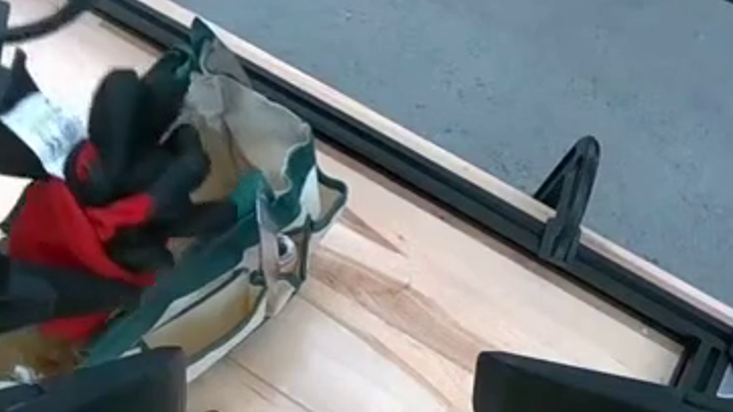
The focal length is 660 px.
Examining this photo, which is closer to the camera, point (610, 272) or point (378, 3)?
point (610, 272)

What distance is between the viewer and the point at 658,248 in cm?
147.6

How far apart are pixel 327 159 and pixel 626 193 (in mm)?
1193

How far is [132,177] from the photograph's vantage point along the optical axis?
0.915ft

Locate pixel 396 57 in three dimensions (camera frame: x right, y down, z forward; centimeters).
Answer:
(6.5, -34.7, 163.8)

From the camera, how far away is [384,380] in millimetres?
427

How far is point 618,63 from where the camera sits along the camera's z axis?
5.606ft

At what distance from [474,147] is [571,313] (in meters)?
1.100

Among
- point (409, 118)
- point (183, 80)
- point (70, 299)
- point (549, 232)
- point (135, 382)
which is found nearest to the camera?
point (135, 382)

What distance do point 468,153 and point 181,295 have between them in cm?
129.3

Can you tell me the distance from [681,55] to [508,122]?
484 millimetres

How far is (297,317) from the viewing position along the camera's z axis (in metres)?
0.437

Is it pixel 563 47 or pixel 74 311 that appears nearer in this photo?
pixel 74 311

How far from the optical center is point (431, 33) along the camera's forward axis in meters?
1.688

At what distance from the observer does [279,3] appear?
167.5cm

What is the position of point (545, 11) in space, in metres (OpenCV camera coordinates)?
(0.429, -0.474, 1.761)

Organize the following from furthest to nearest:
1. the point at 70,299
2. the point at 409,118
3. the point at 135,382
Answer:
the point at 409,118 > the point at 70,299 > the point at 135,382

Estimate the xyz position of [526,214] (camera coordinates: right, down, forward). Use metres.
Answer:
(0.108, 0.007, 0.478)

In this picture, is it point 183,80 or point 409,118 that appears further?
point 409,118

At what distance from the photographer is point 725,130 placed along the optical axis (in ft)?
5.421

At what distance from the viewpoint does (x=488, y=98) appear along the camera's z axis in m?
1.614

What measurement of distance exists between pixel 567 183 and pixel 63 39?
1.298 ft

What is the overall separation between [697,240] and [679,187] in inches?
5.03
